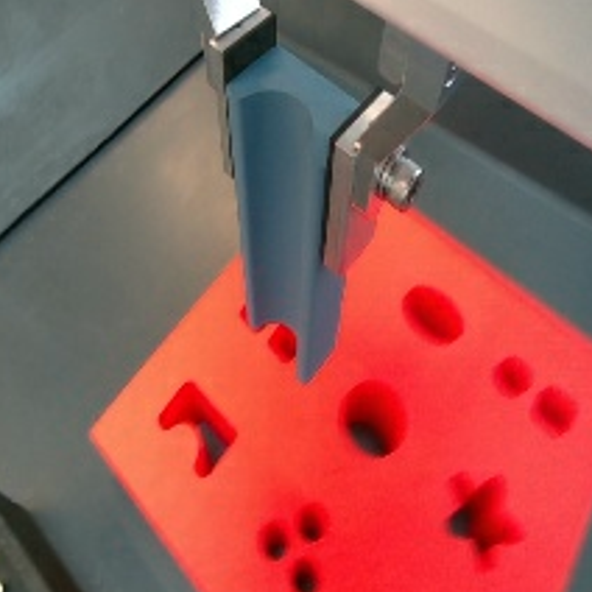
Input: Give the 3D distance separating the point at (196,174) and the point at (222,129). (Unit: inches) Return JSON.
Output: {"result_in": 10.7}
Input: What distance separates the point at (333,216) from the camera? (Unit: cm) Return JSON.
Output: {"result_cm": 12.4}
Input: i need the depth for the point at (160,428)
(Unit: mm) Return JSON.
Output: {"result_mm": 246}
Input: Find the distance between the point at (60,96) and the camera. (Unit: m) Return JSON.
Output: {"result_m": 0.386}
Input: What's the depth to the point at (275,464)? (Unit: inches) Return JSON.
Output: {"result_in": 9.4}
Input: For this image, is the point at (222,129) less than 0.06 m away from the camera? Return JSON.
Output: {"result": false}
